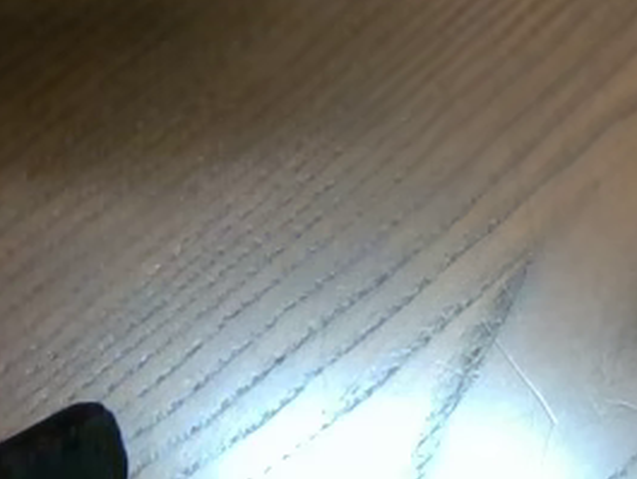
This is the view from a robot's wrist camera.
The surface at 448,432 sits 21 centimetres from the camera.
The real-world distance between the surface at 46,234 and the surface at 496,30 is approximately 12 centimetres.
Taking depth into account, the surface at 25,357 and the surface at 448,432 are 10 centimetres apart.
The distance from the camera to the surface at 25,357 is 19 centimetres.
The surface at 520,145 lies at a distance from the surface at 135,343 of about 11 centimetres.
